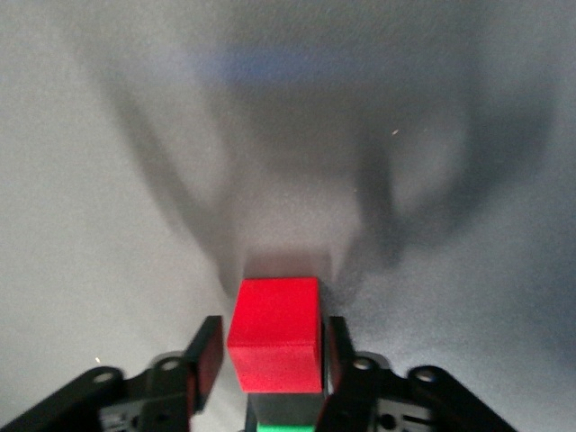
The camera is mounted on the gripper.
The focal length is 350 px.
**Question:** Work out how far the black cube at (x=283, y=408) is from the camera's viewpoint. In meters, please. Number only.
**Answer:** 0.187

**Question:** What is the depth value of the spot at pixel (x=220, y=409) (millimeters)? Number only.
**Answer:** 228

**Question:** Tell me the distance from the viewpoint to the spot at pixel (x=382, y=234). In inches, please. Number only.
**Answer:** 5.4

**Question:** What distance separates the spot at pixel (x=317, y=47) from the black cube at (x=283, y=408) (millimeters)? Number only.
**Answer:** 176

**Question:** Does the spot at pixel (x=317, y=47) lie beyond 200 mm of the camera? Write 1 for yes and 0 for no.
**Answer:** 0

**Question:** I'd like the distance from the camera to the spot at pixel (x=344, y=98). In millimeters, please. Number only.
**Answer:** 108

